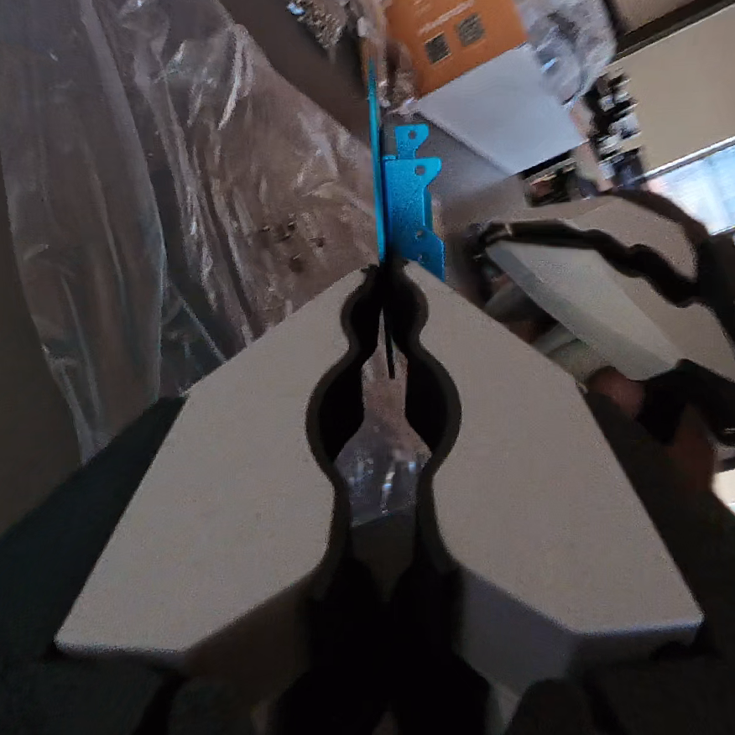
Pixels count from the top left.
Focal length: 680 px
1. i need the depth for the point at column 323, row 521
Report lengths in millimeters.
about 78 millimeters
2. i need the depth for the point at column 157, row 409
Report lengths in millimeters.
about 95 millimeters
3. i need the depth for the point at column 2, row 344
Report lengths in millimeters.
about 135 millimeters
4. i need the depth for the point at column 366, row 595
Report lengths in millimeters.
about 200 millimeters
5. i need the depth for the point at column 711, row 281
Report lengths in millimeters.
about 229 millimeters
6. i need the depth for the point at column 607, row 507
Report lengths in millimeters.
about 79 millimeters
